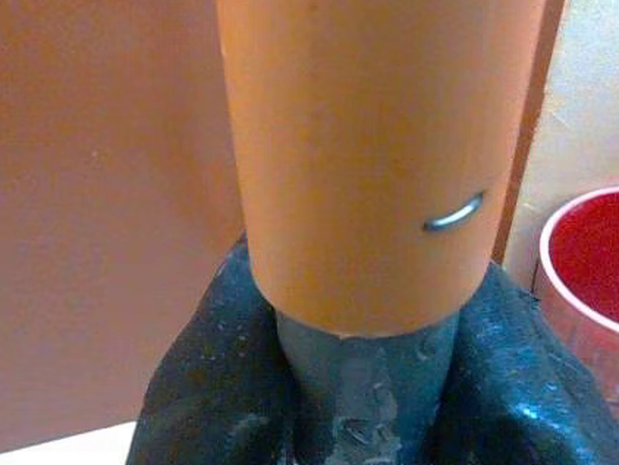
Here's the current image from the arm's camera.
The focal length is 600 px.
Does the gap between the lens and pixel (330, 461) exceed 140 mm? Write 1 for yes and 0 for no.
0
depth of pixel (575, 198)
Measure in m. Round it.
0.84 m.
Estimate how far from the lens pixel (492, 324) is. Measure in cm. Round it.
7 cm.
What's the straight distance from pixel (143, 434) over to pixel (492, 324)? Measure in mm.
39 mm.
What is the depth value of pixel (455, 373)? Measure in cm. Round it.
7 cm.
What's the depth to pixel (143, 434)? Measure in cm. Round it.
6 cm.
